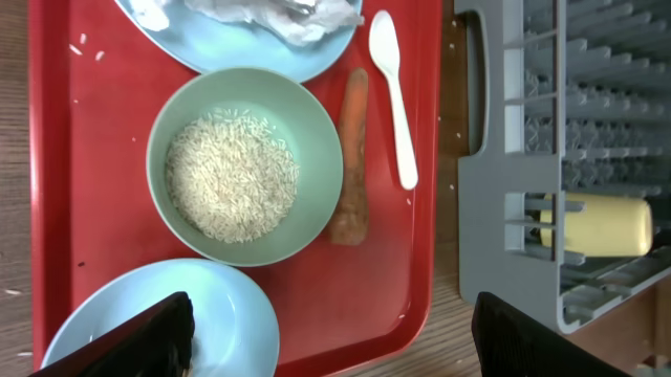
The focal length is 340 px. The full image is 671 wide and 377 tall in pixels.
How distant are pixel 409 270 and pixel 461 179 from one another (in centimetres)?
11.5

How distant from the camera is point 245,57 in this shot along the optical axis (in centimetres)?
24.1

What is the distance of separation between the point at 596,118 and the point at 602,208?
0.670 feet

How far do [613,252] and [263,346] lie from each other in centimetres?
35.9

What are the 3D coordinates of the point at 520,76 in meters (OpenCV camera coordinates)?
(0.173, -0.106, 0.316)

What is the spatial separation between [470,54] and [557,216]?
0.623ft

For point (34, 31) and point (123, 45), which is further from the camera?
point (123, 45)

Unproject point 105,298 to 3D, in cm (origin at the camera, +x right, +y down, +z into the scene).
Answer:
(-12.8, 6.1, 18.8)

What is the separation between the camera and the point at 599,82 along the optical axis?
0.467 meters

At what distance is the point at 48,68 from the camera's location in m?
0.180

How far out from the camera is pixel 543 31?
0.992 feet

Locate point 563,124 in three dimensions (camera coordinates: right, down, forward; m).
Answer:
(0.192, -0.055, 0.285)

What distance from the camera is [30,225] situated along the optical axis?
17.7 centimetres

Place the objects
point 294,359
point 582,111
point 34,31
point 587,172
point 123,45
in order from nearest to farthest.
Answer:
point 34,31 < point 123,45 < point 294,359 < point 582,111 < point 587,172

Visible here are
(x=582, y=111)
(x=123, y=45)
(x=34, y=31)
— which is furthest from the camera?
(x=582, y=111)

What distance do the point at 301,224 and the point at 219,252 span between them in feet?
0.197

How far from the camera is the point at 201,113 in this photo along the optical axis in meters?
0.226

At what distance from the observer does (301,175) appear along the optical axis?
0.260 m

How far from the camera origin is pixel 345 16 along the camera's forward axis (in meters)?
0.249

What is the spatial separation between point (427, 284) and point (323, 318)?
110mm

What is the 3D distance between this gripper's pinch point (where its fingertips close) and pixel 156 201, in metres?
0.126

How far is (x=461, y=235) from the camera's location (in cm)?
37.4

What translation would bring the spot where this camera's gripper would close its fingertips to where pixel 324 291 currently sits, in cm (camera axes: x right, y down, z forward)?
(-0.9, 5.3, 19.4)

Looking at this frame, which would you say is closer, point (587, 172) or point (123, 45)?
point (123, 45)

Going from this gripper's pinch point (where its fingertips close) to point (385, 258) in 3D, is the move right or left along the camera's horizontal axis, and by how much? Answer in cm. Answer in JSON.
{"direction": "right", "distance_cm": 4.8}

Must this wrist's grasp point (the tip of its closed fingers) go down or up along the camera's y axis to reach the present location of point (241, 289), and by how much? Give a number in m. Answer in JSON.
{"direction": "down", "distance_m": 0.032}

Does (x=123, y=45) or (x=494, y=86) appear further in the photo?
(x=494, y=86)
